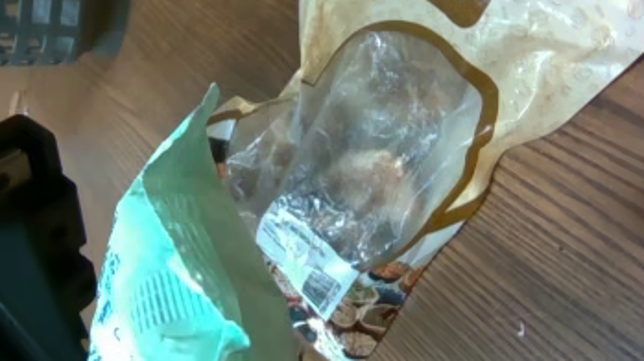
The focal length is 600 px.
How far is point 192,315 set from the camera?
0.266ft

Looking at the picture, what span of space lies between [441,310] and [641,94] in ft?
0.352

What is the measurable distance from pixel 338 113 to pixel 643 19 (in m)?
0.109

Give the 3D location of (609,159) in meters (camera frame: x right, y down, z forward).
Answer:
(0.089, -0.006, 0.199)

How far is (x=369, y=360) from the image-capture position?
281mm

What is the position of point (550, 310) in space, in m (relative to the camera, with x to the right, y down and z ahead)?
(0.077, 0.045, 0.213)

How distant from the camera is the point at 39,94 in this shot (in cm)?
75.9

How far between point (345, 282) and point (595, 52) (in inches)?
4.92

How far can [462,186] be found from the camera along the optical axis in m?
0.229

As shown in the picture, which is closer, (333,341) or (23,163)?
(23,163)

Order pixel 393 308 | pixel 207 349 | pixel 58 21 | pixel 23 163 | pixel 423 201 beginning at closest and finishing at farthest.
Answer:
pixel 207 349, pixel 23 163, pixel 423 201, pixel 393 308, pixel 58 21

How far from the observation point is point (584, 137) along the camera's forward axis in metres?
0.205

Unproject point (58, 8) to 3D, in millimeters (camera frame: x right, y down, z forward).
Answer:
(-210, -137, 459)

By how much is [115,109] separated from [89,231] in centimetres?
14.6

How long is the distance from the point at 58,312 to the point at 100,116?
0.473m

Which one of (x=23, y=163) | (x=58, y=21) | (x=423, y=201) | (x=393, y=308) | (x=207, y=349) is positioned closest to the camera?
(x=207, y=349)

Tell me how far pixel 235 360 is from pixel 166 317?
0.039ft

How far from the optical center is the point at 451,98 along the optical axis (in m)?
0.221

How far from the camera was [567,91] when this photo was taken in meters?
0.204

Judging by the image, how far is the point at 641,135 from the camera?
0.192 metres

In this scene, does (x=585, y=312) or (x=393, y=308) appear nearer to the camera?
(x=585, y=312)

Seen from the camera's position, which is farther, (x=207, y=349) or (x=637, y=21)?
(x=637, y=21)

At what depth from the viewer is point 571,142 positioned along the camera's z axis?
0.209m
